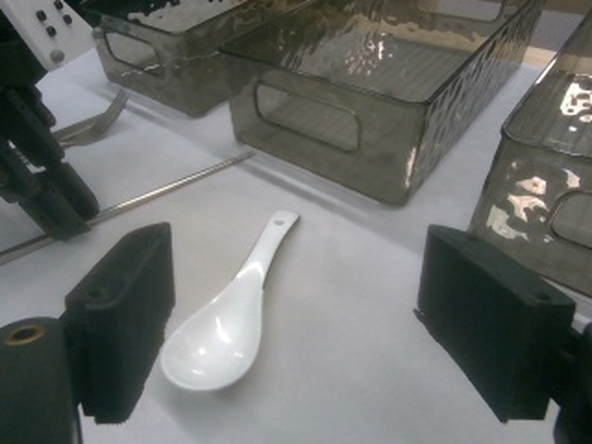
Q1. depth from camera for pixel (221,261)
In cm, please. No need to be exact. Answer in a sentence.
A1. Looking through the camera, pixel (221,261) is about 24 cm away.

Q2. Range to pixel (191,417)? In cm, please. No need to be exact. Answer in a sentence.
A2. In camera coordinates, pixel (191,417) has a depth of 18 cm.

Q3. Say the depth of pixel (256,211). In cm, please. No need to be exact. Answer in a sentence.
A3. The distance from the camera to pixel (256,211) is 27 cm.

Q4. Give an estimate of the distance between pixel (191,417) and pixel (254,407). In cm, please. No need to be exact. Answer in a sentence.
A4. The distance from pixel (191,417) to pixel (254,407) is 3 cm.

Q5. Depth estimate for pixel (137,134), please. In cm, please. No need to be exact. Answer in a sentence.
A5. Pixel (137,134) lies at roughly 34 cm from the camera.

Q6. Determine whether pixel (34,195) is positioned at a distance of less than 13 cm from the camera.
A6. No

